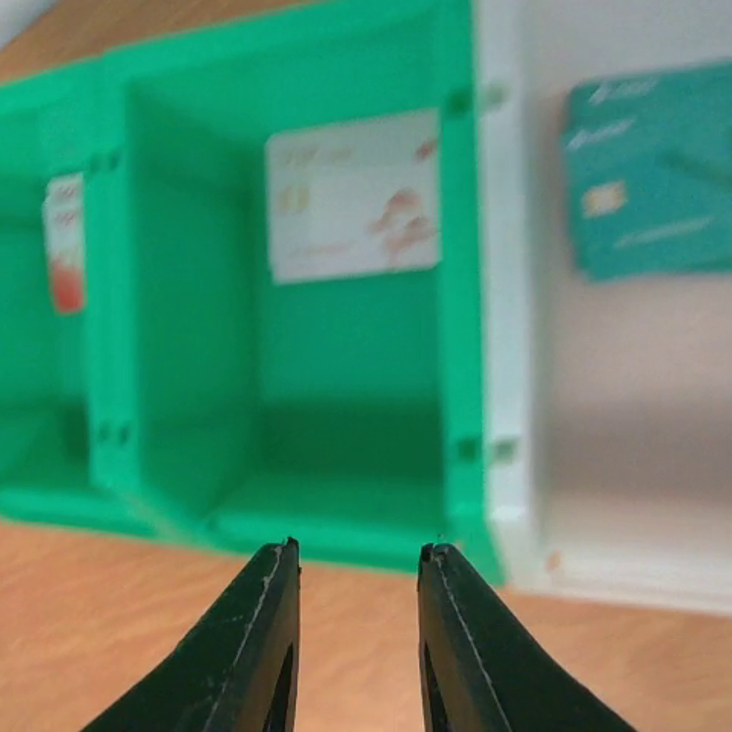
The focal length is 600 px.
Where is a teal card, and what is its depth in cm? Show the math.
Pixel: (709, 160)
Edge pixels: (702, 66), (710, 272)
Apparent size = sqrt((710 - 702)^2 + (272 - 66)^2) = 206 px
True size: about 6.4 cm
Depth = focal length * true size / apparent size = 600 * 6.4 / 206 = 18.6 cm
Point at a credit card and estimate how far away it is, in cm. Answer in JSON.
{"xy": [351, 197], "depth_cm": 23.5}
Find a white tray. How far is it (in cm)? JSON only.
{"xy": [664, 459], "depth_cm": 20.8}
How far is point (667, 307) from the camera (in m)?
0.20
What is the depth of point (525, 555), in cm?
17.3
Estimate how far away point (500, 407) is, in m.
0.15
